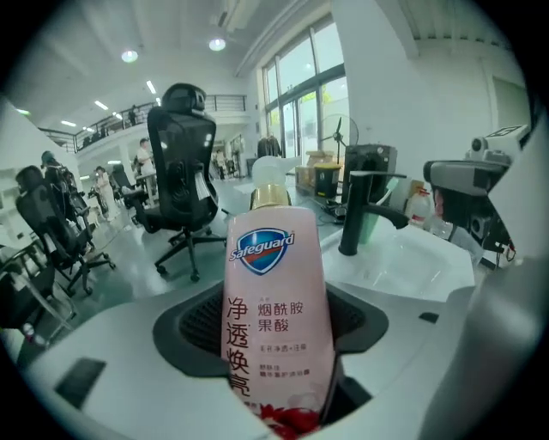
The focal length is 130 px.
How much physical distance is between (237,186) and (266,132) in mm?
3145

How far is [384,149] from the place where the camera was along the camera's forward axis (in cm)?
120.6

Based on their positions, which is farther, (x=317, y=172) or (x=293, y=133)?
(x=293, y=133)

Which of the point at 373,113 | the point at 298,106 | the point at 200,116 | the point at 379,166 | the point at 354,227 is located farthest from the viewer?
the point at 298,106

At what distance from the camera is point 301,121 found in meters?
3.606

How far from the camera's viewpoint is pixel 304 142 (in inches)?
151.11

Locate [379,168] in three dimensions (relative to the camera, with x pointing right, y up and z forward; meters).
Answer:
(1.380, 0.654, 1.342)

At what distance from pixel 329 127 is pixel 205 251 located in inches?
148.36

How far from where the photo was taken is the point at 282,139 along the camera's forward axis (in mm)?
4648

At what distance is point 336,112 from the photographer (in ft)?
8.171

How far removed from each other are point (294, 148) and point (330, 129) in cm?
167.3

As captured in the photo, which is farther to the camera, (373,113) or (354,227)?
(373,113)

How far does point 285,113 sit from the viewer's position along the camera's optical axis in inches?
159.84

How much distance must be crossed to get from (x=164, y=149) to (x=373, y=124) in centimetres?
301.4

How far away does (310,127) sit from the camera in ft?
11.215

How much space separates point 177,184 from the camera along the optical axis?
0.667 meters

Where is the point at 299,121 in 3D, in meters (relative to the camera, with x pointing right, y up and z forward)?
(0.882, 3.190, 3.652)

